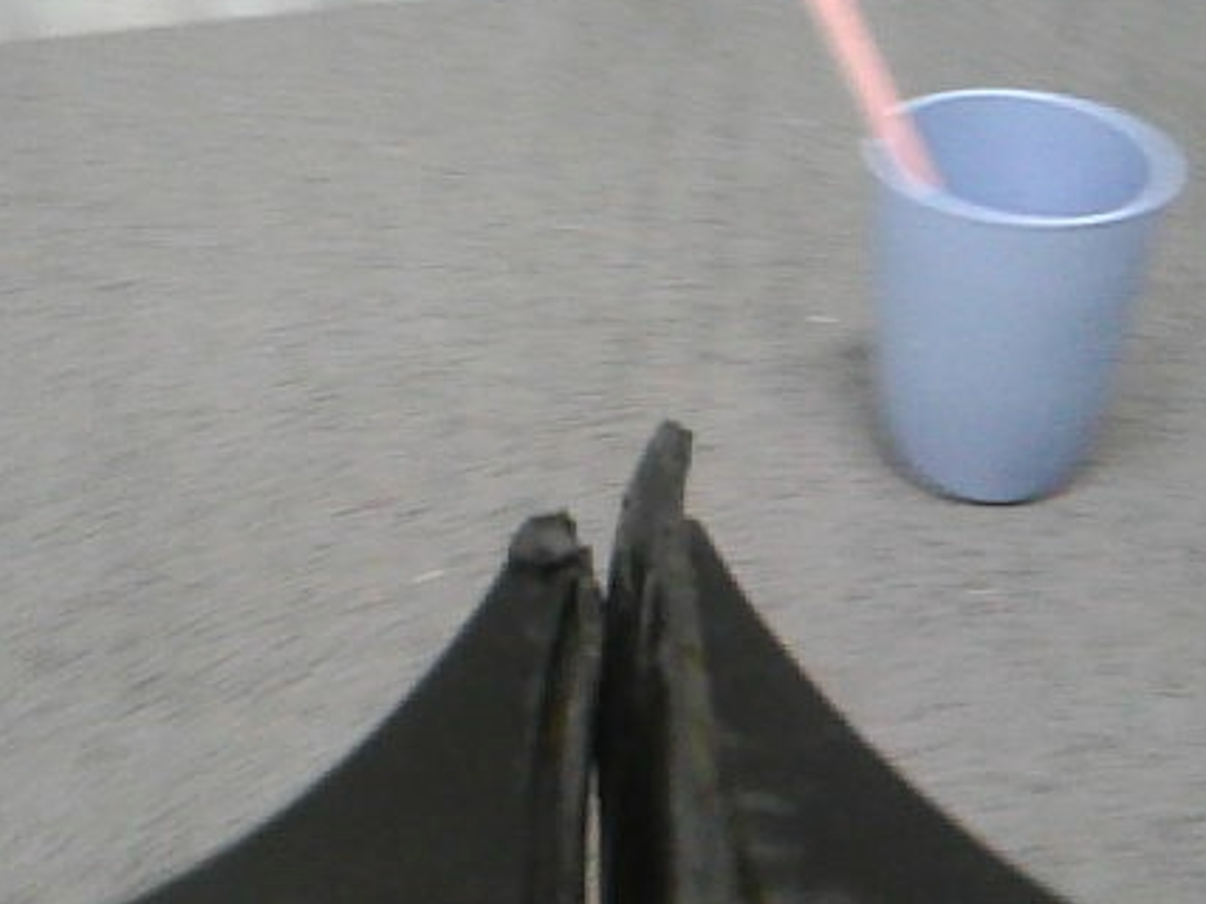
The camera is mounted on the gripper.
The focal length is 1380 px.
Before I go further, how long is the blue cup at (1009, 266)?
0.120m

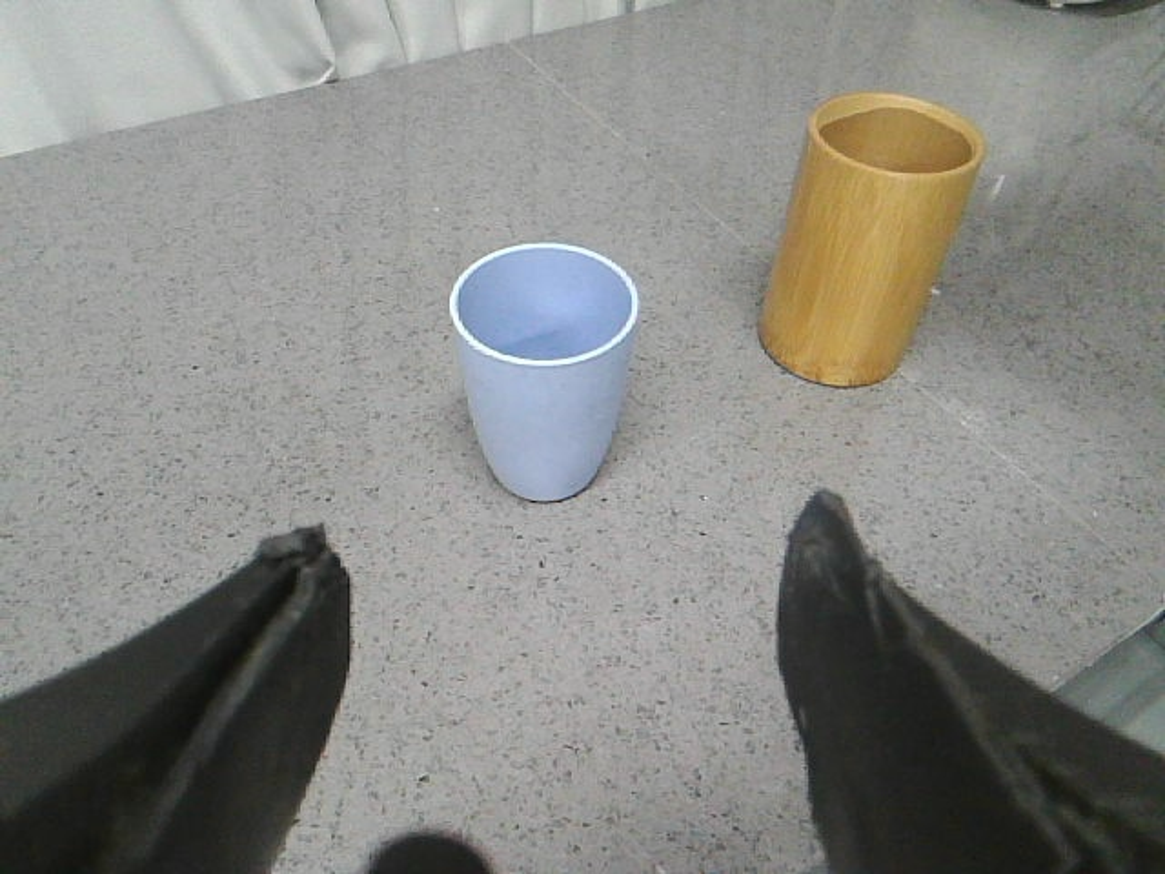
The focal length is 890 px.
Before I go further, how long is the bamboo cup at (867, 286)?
0.149m

